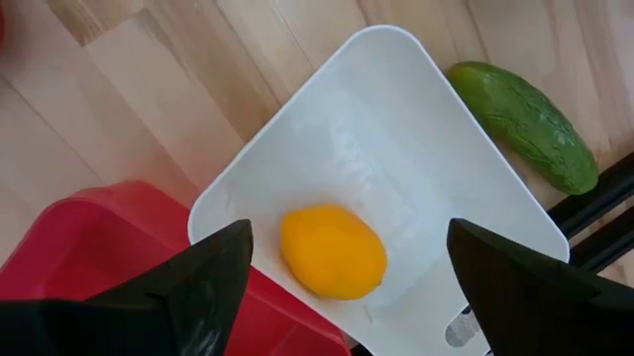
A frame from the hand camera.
Range to the white bin at <397, 129>? Round it. Spell it out.
Answer:
twenty-three centimetres
As seen in the photo, which lies farther from the camera: the surface at <511, 314> or the surface at <59, 30>?
Answer:
the surface at <59, 30>
Which sits in front relative to the camera, the surface at <582, 75> or the cucumber at <524, 129>?
Answer:
the cucumber at <524, 129>
Relative to the camera, is the surface at <565, 166> nearer than the orange fruit at <332, 251>? Yes or no?
Answer:
no
